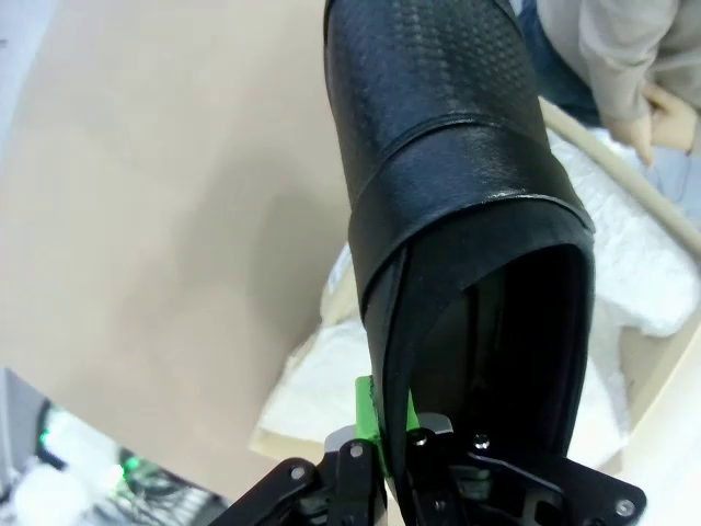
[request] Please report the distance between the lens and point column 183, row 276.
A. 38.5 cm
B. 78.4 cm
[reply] A.
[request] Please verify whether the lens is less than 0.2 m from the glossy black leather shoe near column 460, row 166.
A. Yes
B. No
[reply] A.
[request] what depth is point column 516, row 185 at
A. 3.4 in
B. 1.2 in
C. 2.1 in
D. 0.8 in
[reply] A.
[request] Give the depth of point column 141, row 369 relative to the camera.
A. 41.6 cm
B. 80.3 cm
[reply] A.
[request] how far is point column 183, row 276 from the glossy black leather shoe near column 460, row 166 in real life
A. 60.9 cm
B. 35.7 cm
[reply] B.
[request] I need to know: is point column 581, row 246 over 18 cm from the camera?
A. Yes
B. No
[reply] B.
